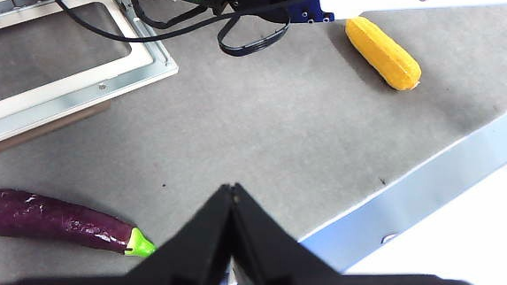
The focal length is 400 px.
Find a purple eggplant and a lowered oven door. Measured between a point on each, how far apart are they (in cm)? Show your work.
Purple eggplant: at (47, 219), depth ≈ 37.0 cm
Lowered oven door: at (47, 70), depth ≈ 47.2 cm
Difference across the image ≈ 15.5 cm
Depth difference = 47.2 - 37.0 = 10.2 cm
Distance = sqrt(difference across the image^2 + depth difference^2) = sqrt(15.5^2 + 10.2^2) = 18.6 cm
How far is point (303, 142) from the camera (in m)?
0.506
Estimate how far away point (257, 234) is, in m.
0.094
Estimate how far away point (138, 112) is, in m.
0.474
